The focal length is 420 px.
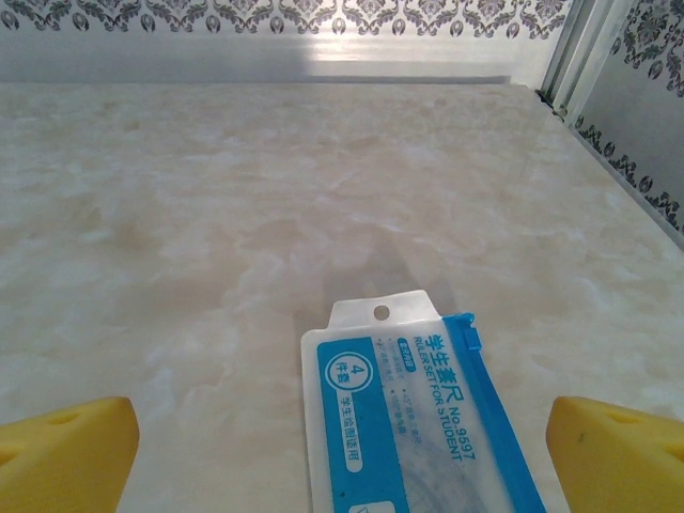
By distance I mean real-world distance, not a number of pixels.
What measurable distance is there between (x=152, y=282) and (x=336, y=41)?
31.5cm

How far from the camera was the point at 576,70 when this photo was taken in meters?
0.434

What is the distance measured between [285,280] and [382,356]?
6.9 cm

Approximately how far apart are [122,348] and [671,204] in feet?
1.376

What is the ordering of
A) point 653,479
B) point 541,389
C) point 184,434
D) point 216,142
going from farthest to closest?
point 216,142, point 541,389, point 184,434, point 653,479

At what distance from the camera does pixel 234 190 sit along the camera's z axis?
28.2 centimetres

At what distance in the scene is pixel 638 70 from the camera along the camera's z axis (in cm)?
38.1

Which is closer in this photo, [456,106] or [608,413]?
[608,413]

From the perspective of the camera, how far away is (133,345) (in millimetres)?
195

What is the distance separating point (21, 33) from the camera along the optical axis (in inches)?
15.02

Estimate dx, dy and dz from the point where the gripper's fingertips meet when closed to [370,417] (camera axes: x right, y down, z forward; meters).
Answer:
(0.011, 0.029, 0.079)

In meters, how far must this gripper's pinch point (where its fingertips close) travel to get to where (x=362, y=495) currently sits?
0.077

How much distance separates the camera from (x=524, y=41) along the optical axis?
435mm

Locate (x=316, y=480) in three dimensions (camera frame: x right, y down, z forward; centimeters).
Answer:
(-0.9, 8.2, 15.7)

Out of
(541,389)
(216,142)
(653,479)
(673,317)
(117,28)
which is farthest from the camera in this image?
(117,28)

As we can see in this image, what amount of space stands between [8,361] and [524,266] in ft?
0.874

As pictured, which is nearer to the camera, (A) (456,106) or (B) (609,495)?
(B) (609,495)

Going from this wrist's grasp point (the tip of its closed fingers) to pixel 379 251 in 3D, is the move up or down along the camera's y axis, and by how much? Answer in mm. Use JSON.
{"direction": "up", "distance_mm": 41}

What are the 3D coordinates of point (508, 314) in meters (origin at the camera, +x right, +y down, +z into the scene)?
(0.087, 0.028, 0.219)

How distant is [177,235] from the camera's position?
249 mm

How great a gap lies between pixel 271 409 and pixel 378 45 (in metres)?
0.379

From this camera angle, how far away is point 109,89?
1.245 feet

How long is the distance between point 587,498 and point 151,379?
16.7cm

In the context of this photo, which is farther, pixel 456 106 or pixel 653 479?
pixel 456 106

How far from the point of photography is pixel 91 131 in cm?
32.6

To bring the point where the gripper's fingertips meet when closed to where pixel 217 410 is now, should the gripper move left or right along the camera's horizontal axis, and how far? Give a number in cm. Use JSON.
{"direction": "left", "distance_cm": 5.3}

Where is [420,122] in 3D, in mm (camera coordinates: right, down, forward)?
(68, -120, 363)
